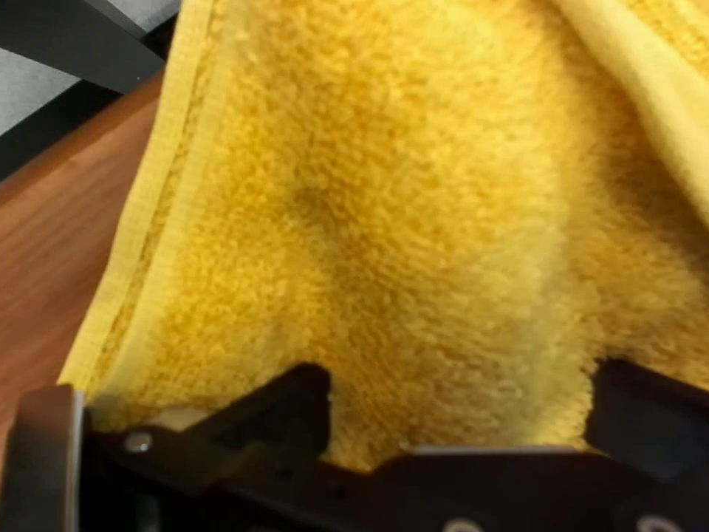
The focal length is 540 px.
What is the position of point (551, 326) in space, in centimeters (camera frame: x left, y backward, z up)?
(-4.5, -12.5, -1.4)

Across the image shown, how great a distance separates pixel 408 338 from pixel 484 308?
1.7 cm

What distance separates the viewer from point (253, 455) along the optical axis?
8.5cm

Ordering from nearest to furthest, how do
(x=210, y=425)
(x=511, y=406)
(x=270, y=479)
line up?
(x=270, y=479), (x=210, y=425), (x=511, y=406)

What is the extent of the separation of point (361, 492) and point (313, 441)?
50mm

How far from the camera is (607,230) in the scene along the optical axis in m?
0.123

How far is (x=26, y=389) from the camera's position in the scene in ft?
0.409

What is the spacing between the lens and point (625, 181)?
0.396 ft

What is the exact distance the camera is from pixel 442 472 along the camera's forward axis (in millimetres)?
87

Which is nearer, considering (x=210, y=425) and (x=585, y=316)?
(x=210, y=425)

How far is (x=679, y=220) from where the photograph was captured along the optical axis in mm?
120

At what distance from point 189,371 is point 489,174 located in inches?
3.04

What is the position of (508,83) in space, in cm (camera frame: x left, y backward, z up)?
(-3.2, -11.2, 3.7)

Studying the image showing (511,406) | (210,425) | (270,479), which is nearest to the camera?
(270,479)

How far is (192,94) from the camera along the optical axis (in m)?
0.110

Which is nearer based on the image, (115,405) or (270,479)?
(270,479)

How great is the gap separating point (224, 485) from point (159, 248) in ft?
0.181

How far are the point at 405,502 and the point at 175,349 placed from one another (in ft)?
0.213

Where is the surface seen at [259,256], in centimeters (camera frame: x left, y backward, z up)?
(2.1, -12.0, 0.2)

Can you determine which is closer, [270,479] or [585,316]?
[270,479]

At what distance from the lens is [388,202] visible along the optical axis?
0.371ft

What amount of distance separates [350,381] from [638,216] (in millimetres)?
74

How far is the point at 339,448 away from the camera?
0.130 m
